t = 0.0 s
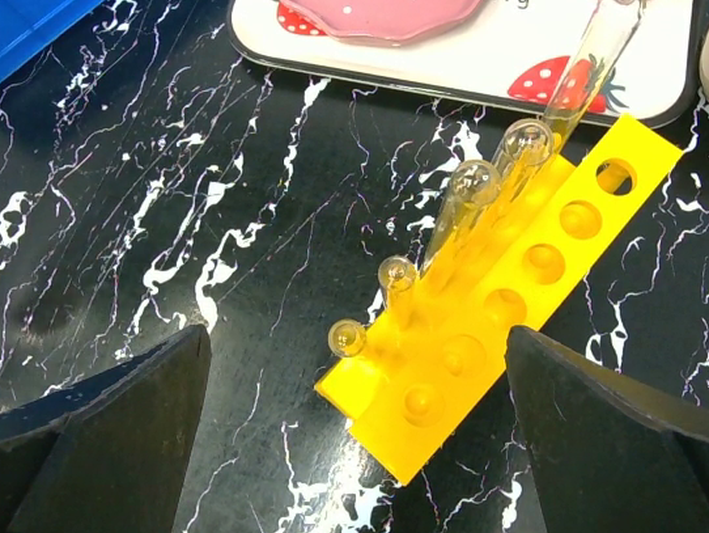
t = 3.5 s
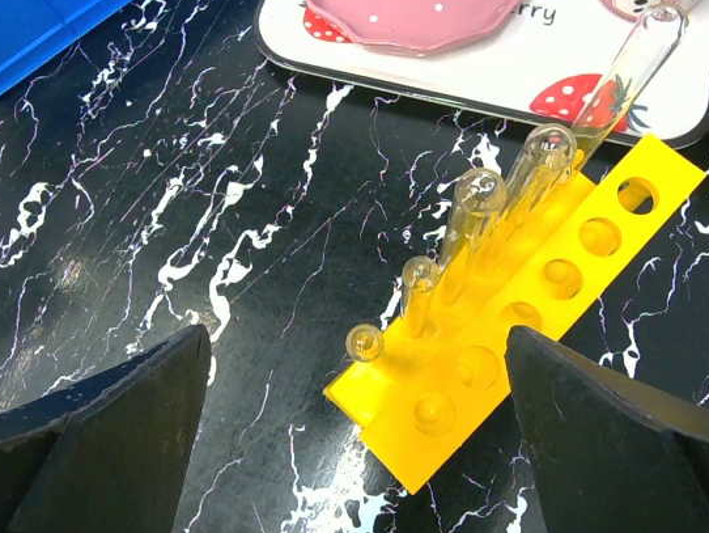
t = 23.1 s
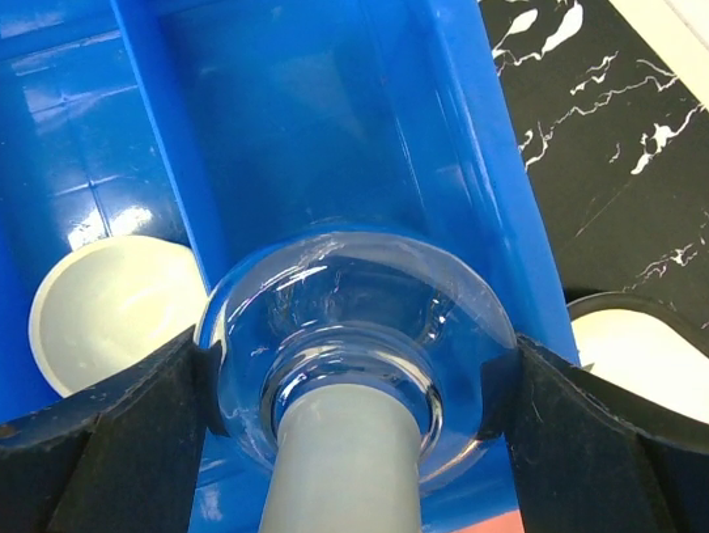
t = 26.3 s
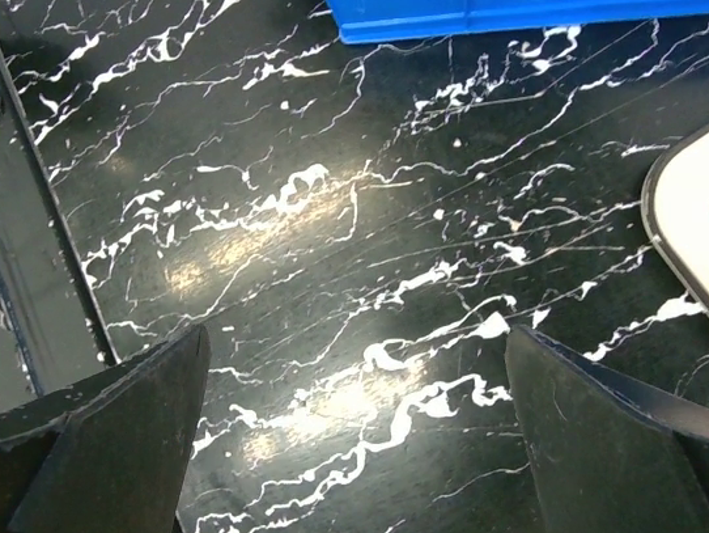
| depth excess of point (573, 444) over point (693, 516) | 3.6 cm |
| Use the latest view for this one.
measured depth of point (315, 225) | 35.5 cm |
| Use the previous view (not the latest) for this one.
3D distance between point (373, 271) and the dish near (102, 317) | 12.1 cm |
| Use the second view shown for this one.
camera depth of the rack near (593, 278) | 25.9 cm |
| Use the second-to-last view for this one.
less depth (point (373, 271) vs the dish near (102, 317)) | point (373, 271) |
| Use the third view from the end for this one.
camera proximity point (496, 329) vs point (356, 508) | point (496, 329) |
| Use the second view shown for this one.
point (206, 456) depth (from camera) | 34.4 cm |
